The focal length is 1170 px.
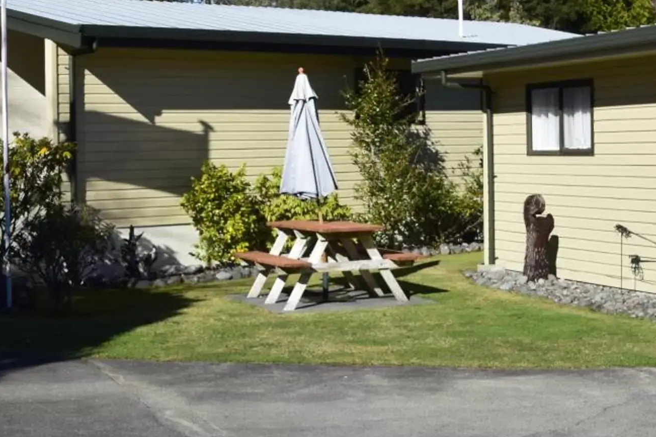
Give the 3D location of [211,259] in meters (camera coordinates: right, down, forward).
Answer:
(-1.55, 0.54, 15.52)

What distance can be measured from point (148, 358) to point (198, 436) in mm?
2701

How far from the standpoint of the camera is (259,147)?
16334 mm

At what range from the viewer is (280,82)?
16.6 meters

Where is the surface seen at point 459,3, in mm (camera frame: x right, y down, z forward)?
(2480, -4077, 22217)

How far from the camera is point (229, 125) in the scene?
633 inches

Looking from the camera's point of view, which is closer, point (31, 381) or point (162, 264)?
point (31, 381)

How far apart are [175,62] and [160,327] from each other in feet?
17.0

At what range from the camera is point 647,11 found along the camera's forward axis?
3777 centimetres

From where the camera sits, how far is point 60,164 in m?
13.4

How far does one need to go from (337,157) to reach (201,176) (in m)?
2.56

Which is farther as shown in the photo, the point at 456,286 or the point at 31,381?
the point at 456,286

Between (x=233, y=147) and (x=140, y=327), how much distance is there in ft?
16.5

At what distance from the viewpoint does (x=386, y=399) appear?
8370 mm

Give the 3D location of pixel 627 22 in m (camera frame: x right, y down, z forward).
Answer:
(9.43, -6.23, 37.52)

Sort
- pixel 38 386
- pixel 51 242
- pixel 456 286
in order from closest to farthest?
1. pixel 38 386
2. pixel 51 242
3. pixel 456 286

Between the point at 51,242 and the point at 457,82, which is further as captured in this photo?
the point at 457,82

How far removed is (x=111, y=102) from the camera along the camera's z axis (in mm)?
15083

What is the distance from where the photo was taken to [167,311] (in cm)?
1266

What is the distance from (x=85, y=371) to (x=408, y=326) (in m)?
3.51

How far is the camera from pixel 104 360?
32.3ft

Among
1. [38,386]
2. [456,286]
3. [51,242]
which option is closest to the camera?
[38,386]

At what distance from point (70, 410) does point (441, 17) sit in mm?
27152
